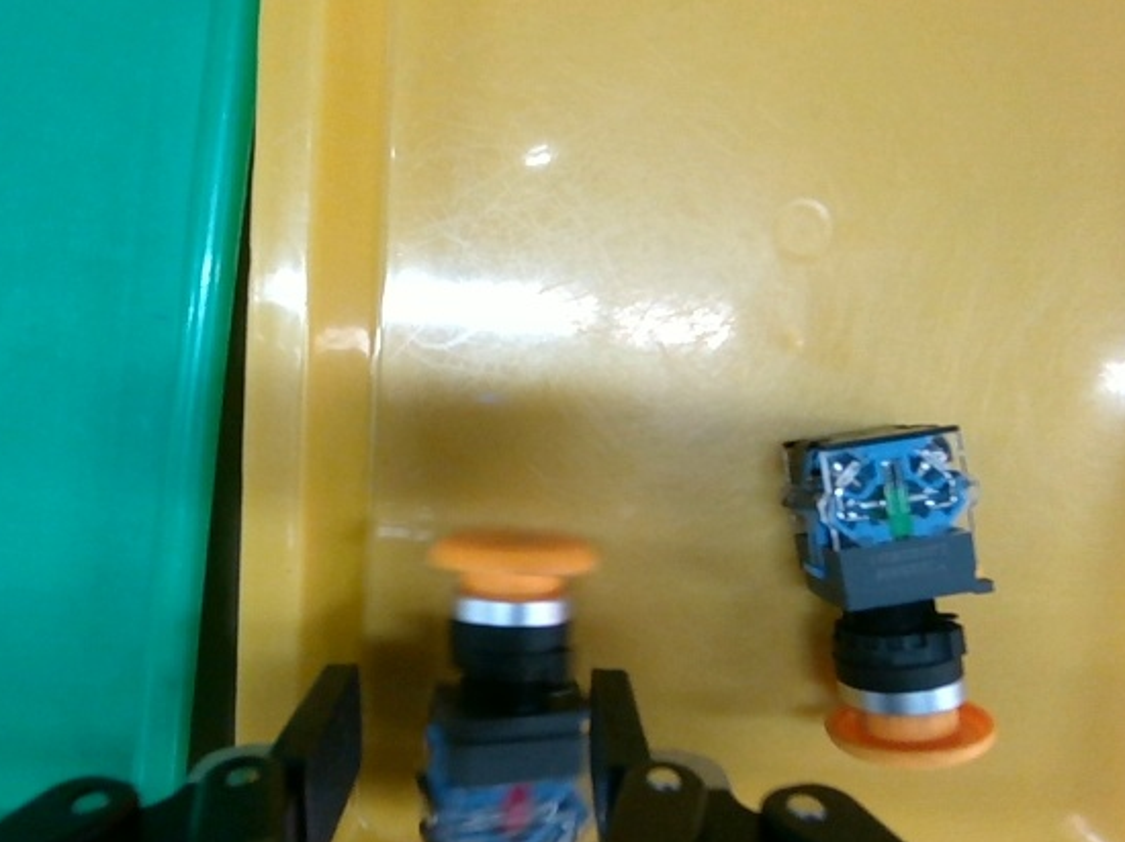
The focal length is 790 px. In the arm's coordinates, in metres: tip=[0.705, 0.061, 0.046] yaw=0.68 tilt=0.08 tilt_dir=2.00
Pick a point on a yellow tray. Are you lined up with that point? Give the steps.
Yellow tray: at (690, 240)
Spot straight below the gripper: (478, 714)
Gap right in the picture ≈ 0.054 m
Gap up in the picture ≈ 0.105 m
Picture right, in the arm's axes = (cos(yaw), sin(yaw)) = (cos(0.68), sin(0.68)) = (0.778, 0.629)
Picture up, in the arm's axes = (-sin(yaw), cos(yaw)) = (-0.629, 0.778)
Move = gap right · picture right + gap up · picture up = 0.054 · (0.778, 0.629) + 0.105 · (-0.629, 0.778) = (-0.024, 0.116) m
Target = tip + move = (0.705, 0.061) + (-0.024, 0.116) = (0.681, 0.177) m
Distance to move = √((-0.024)² + 0.116²) = 0.118 m
Lined up (within 0.02 m)? 0.118 ≥ 0.02, so no
